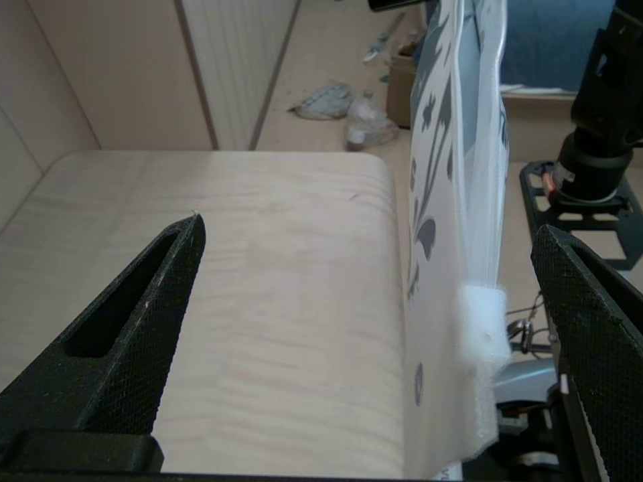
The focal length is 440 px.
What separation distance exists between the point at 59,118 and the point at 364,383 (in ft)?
1.28

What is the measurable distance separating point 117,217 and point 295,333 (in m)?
0.21

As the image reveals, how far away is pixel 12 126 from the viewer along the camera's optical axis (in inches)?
15.85

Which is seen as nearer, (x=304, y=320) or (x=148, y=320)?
(x=148, y=320)

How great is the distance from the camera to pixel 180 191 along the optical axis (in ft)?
1.40

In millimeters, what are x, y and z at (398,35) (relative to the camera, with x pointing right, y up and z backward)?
(360, 957, -2026)

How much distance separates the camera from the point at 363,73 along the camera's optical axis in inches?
75.40

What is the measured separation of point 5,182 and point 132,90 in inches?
5.58

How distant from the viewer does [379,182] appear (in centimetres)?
43.0

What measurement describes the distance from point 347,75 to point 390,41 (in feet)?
1.18

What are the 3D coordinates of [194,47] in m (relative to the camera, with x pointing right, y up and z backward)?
(-0.114, 0.173, -0.393)

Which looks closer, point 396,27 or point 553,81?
point 553,81

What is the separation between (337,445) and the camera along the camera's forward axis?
10.37 inches

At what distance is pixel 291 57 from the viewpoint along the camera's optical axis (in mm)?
2031

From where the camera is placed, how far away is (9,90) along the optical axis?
39.1 cm

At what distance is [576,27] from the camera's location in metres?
1.14

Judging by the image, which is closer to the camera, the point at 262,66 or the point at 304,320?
the point at 304,320
